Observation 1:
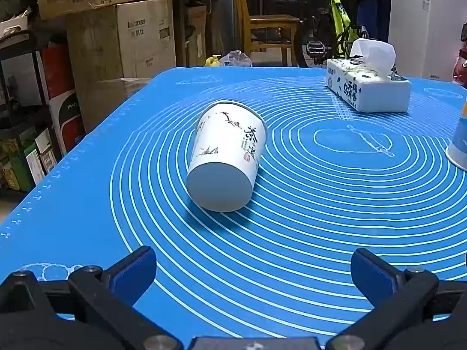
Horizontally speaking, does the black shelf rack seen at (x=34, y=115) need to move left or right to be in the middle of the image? right
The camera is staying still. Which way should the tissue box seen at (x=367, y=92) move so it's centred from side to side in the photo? left
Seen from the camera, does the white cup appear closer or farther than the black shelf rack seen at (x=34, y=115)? closer
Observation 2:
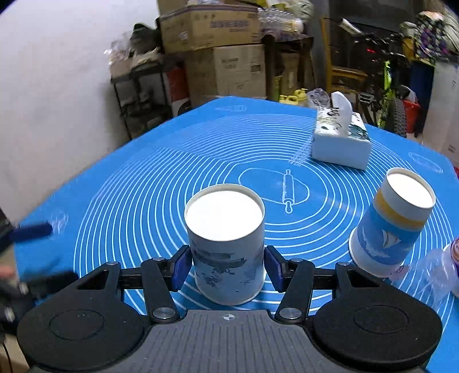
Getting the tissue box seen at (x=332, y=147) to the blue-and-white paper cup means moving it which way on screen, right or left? left
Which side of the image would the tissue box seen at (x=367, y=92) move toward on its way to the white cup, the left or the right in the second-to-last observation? left
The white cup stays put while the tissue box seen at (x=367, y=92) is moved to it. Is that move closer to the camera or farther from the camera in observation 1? closer
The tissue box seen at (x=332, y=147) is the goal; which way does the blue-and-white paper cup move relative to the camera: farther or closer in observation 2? farther
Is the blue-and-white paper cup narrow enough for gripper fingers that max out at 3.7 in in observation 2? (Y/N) Y
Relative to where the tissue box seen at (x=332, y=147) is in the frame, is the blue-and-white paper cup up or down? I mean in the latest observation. down
